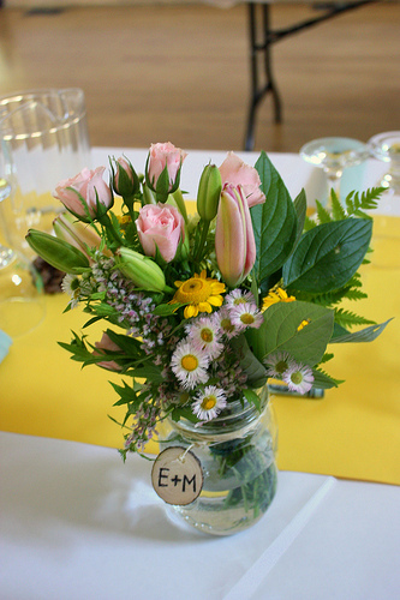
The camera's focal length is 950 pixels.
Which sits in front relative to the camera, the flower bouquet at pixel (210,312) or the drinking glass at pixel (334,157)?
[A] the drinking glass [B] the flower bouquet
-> [B]
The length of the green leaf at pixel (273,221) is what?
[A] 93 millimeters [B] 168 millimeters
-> [A]
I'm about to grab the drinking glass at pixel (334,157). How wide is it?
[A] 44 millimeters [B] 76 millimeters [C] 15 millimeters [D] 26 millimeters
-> [B]
